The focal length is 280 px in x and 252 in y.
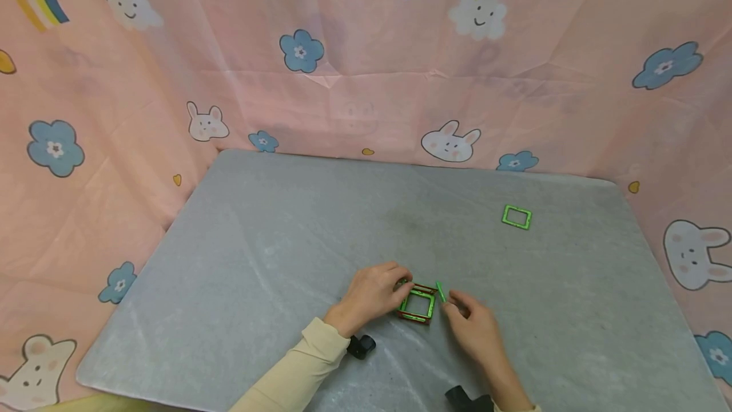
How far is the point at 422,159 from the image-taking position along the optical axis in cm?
67.9

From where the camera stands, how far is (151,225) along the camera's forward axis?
572 mm

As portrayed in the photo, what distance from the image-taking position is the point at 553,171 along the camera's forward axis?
661mm

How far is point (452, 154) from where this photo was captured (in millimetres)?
656

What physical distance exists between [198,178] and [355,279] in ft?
1.71

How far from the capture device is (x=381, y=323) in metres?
0.48

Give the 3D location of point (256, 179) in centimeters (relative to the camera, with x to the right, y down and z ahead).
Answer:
(-25.0, -7.3, 69.3)

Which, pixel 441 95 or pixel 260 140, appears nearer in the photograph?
pixel 441 95

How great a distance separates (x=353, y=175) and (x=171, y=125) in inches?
16.62

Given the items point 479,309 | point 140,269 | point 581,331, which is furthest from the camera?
point 140,269

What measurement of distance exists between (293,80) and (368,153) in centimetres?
24.2

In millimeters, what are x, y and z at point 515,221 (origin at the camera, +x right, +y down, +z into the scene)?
(343, 36, 593)

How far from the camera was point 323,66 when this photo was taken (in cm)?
54.4

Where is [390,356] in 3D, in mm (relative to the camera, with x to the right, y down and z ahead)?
(58, 273, 454)

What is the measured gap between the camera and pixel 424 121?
59.8cm

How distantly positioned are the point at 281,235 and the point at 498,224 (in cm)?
47.0

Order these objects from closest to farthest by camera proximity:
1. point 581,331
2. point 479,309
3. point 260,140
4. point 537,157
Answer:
point 479,309, point 581,331, point 537,157, point 260,140

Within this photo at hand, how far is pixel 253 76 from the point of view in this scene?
0.59m

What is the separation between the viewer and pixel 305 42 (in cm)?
51.5

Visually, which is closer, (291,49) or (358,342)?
(358,342)

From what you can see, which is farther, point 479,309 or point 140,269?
point 140,269

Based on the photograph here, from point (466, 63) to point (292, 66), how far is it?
33.2 cm

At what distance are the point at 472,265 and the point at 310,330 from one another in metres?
0.34
